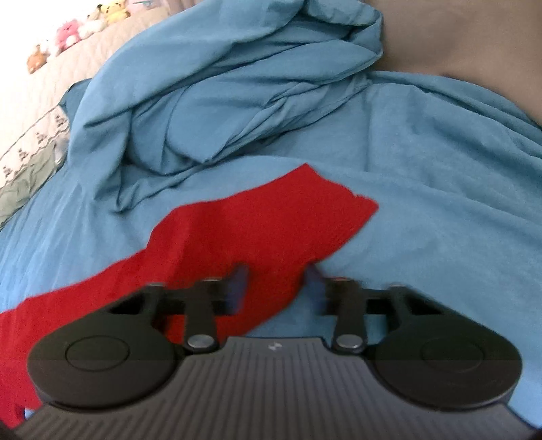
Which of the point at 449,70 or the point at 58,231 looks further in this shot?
the point at 449,70

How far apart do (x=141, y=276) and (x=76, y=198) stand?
204mm

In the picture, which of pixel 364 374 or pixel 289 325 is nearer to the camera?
pixel 364 374

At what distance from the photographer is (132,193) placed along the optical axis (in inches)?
9.09

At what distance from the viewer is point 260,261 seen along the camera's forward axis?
0.136 m

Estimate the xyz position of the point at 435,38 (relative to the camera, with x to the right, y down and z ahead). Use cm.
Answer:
(34.4, -37.3, 35.5)

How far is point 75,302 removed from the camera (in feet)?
0.449

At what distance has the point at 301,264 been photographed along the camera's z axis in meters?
0.133

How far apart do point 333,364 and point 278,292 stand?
0.253 feet

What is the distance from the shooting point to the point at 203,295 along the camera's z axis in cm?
8.1

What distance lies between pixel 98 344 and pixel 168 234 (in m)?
0.118

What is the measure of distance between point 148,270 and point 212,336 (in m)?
0.105

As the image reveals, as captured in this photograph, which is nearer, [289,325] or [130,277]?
[289,325]

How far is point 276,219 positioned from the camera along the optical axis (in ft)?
0.513

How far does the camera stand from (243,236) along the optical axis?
0.495 ft

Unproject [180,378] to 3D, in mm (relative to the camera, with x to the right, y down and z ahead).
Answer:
(-21, 37, 44)

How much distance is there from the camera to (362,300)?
3.06 inches
